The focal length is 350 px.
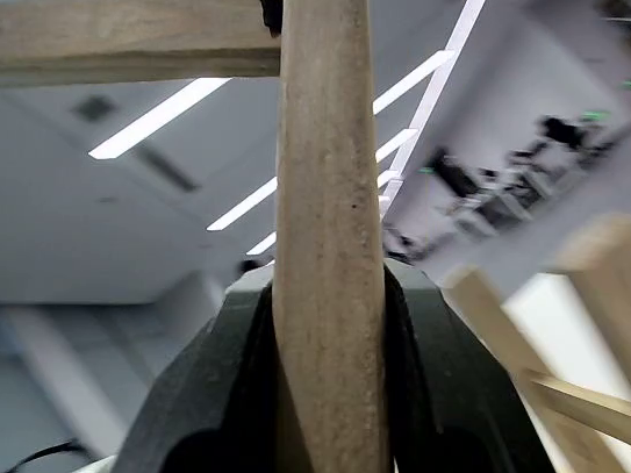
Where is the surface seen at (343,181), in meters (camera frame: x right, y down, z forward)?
(0.006, -0.012, 0.077)

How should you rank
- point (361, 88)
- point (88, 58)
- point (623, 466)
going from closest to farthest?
point (361, 88), point (88, 58), point (623, 466)

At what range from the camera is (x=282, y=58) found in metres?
0.09

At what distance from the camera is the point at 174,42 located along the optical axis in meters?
0.11

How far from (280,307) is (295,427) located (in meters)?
0.02

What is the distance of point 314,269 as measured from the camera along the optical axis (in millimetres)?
71

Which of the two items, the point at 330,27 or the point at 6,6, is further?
the point at 6,6

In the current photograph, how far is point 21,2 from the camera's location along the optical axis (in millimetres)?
128

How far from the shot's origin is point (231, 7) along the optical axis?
114 mm

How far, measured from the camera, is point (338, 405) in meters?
0.06

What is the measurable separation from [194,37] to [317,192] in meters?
0.07

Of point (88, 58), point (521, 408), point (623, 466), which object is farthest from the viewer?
point (623, 466)

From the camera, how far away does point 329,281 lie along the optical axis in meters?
0.07

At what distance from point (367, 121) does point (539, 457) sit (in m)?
0.07

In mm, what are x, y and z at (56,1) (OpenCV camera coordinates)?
(-90, -81, 127)

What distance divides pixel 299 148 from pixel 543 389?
0.826 ft

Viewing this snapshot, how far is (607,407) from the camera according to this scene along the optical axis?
0.18 metres

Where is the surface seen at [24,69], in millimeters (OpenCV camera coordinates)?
(-97, -56, 122)

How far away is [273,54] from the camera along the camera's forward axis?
0.11 m

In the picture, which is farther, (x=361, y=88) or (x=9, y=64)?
(x=9, y=64)

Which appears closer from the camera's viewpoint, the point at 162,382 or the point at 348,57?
the point at 162,382
